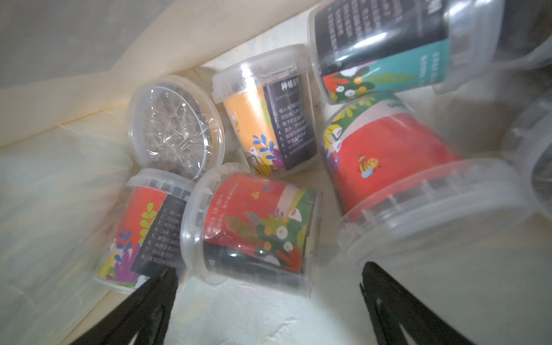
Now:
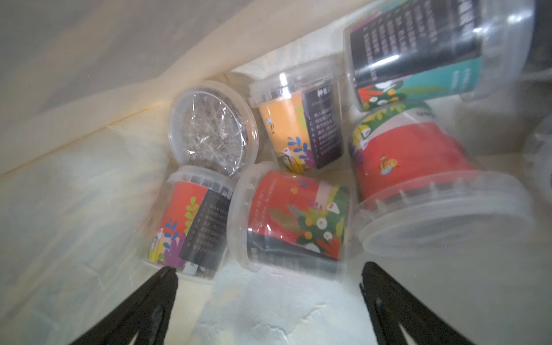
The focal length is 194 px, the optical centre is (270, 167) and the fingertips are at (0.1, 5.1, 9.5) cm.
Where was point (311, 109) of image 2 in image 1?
[275, 104]
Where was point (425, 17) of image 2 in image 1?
out of view
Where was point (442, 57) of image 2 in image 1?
[408, 38]
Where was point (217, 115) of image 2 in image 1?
[177, 112]
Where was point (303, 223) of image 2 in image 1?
[262, 232]
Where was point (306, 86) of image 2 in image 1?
[268, 78]
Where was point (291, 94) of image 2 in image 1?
[253, 87]
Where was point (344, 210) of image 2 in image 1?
[307, 217]
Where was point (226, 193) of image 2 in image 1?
[188, 198]
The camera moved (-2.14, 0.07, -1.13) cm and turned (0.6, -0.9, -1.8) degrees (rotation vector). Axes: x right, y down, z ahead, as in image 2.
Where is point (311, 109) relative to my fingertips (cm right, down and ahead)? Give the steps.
Same point in image 1: (275, 104)
Lens distortion: small
Corrected for the turn = (275, 104) rotated by (-0.6, 0.9, 1.8) degrees = (280, 106)
Parallax in x = 280 - 311 = -31 px
Pixels from centre = 280 - 270 = 10 px
Depth = (focal length · move right - pixels from centre · move ahead) / parallax = (194 · (-2.14) - 10 · (-1.13)) / (-31) = (-415.16 - (-11.3)) / (-31) = -403.86 / (-31) = 13.0 cm
Right of the camera ≈ 2.8 cm
Down from the camera ≈ -3.6 cm
Offset = (right, down, depth) - fingertips = (2.8, -3.6, 13.0) - (0.1, 5.1, 9.5) = (2.7, -8.7, 3.5) cm
Between the fingers? no
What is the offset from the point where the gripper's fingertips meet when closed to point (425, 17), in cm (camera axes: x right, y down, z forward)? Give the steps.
Same point in image 1: out of view, so can't triangulate
Estimated depth ≈ 9.7 cm
Right of the camera ≈ 7.8 cm
Down from the camera ≈ -7.0 cm
Offset = (right, down, depth) - fingertips = (7.8, -7.0, 9.7) - (0.1, 5.1, 9.5) = (7.7, -12.1, 0.2) cm
Between the fingers? no
